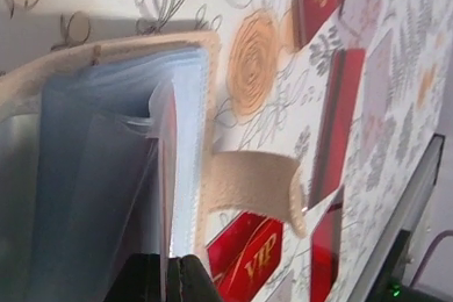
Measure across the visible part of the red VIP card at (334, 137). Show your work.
Physical span ~ 8.6 cm
Opposite edges: (324, 198), (349, 49)
Span in pixels = sqrt((349 - 324)**2 + (198 - 49)**2) = 151 px
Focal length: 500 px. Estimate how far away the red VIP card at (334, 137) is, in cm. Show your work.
Depth = focal length * physical span / span in pixels = 500 * 8.6 / 151 = 28.5 cm
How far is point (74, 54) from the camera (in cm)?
10.7
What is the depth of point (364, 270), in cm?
45.3
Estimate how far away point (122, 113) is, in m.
0.107
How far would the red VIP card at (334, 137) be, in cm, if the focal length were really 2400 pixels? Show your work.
Depth = focal length * physical span / span in pixels = 2400 * 8.6 / 151 = 136.7 cm
